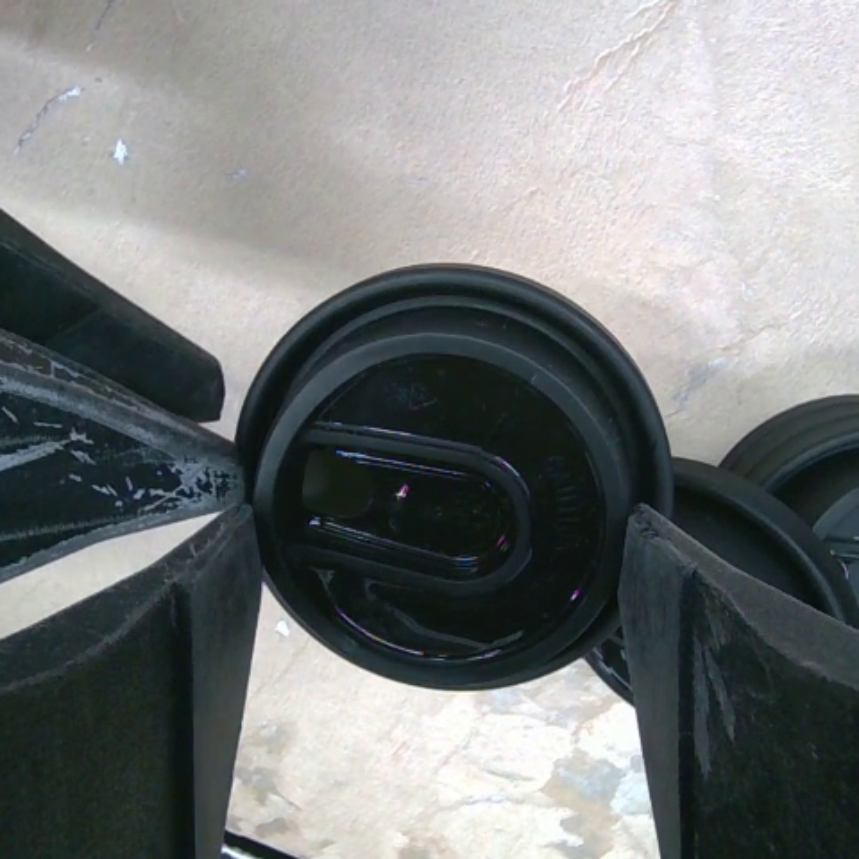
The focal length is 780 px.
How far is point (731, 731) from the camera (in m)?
0.087
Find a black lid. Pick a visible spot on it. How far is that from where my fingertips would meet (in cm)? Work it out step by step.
Where the fingertips would meet: at (440, 521), depth ≈ 15.0 cm
Black lid: at (453, 437), depth ≈ 14.0 cm
Forward = object depth − fingertip depth = 14.0 − 15.0 = -1.0 cm
Right of the fingertips ≈ 0.2 cm
Down from the fingertips ≈ -1.6 cm
Total distance = √(forward² + right² + down²) = √((-1.0)² + 0.2² + (-1.6)²) = 1.9 cm
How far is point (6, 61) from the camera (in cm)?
23.1
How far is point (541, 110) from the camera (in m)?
0.218
